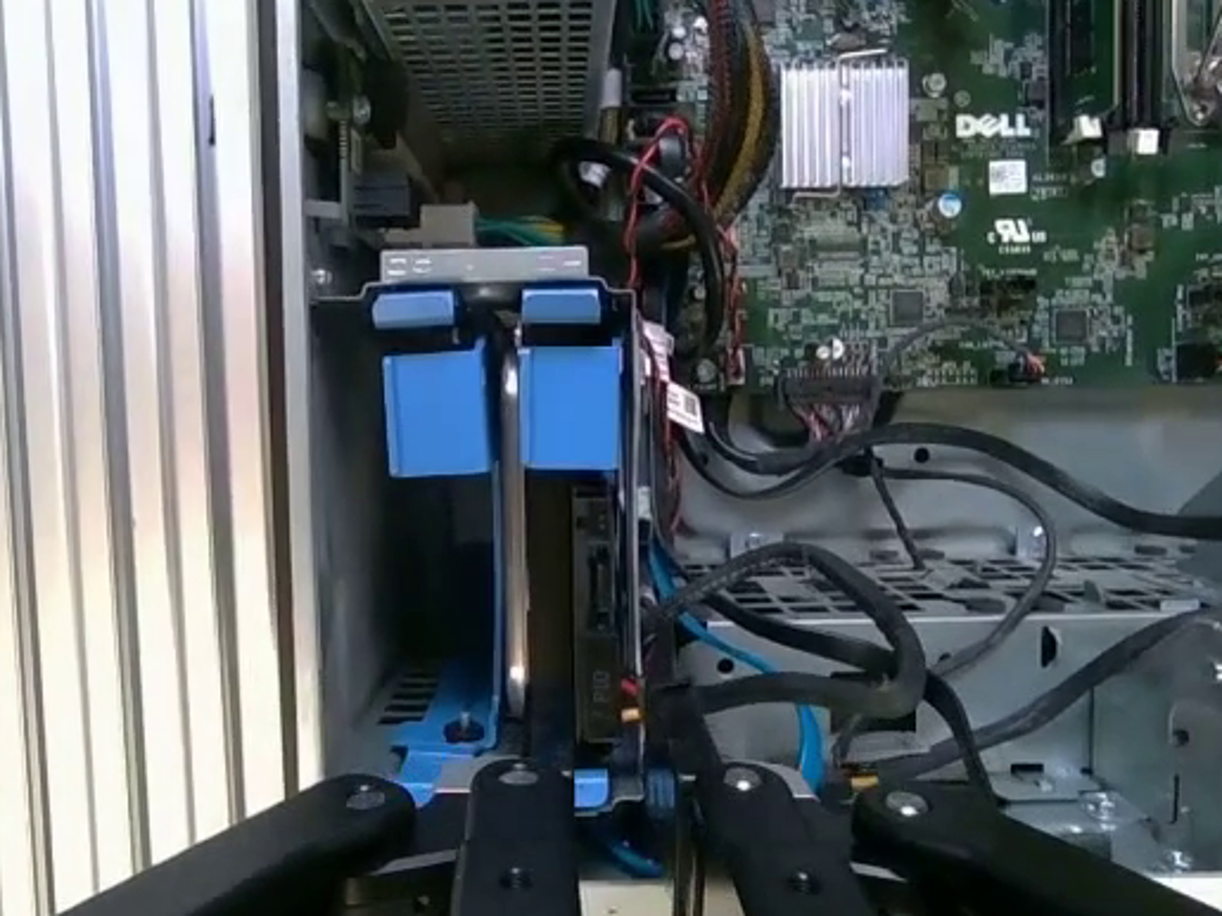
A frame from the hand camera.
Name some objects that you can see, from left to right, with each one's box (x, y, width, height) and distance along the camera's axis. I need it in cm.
- black cable: [548, 138, 169, 118], 27.4 cm
- black cable: [550, 138, 176, 204], 27.3 cm
- black cable: [679, 430, 106, 71], 34.2 cm
- black cable: [702, 399, 114, 78], 34.1 cm
- silver heatsink: [781, 57, 128, 133], 32.7 cm
- black cable: [873, 316, 159, 83], 32.8 cm
- black cable: [885, 467, 176, 209], 25.9 cm

